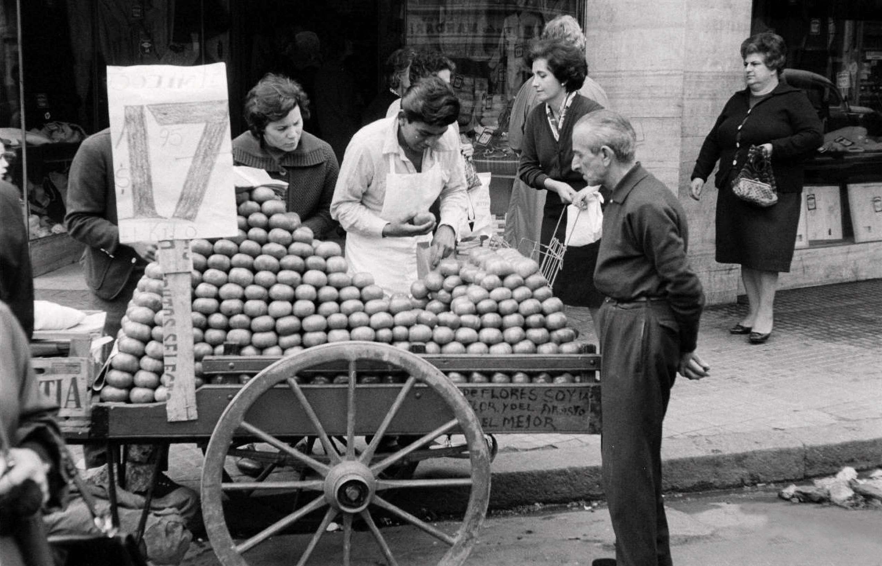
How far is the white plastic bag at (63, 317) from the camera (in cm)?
457.4
